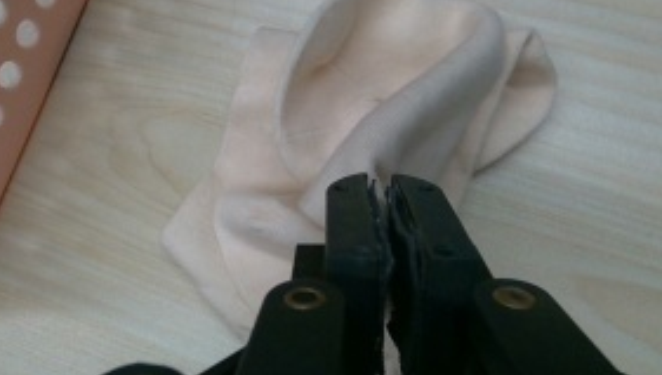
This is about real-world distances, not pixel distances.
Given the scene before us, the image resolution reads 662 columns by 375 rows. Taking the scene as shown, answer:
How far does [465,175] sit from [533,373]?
114mm

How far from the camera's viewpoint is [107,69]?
0.621ft

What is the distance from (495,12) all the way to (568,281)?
0.292 feet

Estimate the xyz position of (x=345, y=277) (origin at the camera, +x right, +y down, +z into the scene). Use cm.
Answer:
(0.2, 1.4, 7.8)

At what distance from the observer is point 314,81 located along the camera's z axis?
6.71 inches

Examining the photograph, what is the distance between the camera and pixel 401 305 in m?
0.084

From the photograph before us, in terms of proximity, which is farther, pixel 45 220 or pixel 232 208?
pixel 45 220

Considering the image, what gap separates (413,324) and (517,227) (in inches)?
3.95

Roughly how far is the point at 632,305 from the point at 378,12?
0.123 m

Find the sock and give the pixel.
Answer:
(389, 81)

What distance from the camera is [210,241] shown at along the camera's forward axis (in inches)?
6.81

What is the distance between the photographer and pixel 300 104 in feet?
0.554

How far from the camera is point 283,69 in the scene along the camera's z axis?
0.165m

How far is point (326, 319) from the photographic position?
6.7 cm

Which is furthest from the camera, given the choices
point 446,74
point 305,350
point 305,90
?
point 305,90

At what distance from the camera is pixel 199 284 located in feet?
0.569

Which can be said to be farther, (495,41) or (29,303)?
(29,303)

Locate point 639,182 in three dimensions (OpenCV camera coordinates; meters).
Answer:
(0.100, -0.002, 0.164)
